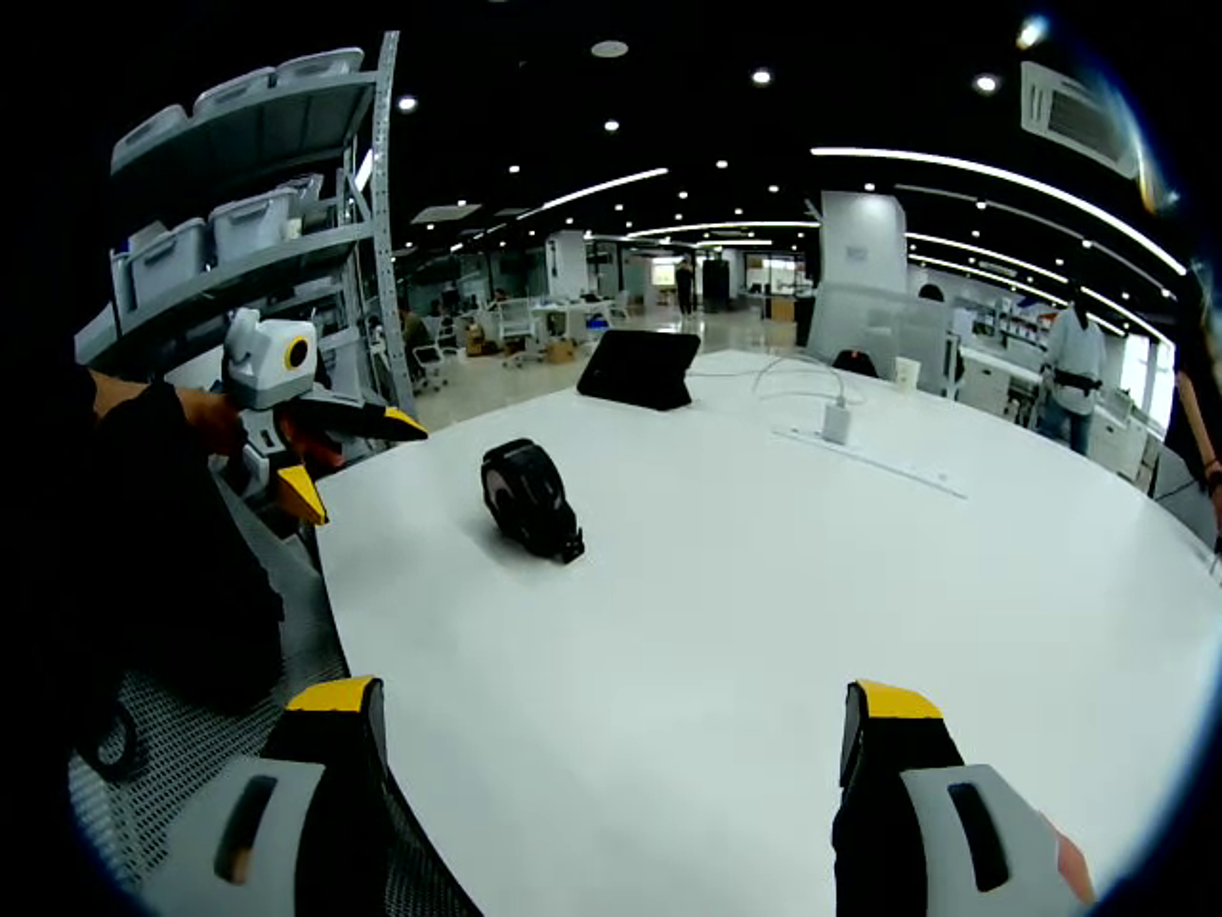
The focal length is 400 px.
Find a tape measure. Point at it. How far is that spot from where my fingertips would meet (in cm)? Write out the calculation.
Where the fingertips would meet: at (628, 670), depth: about 12.5 cm
Tape measure: at (529, 495), depth: about 31.1 cm
Ahead = object depth - fingertip depth = 31.1 - 12.5 = 18.6 cm
Right of the fingertips: about -7.2 cm
Down from the fingertips: about -5.4 cm
Total distance = sqrt(ahead^2 + right^2 + down^2) = sqrt(18.6^2 + (-7.2)^2 + (-5.4)^2) = 20.7 cm
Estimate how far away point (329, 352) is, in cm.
88.1
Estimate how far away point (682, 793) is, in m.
0.153
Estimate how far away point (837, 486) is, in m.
0.404
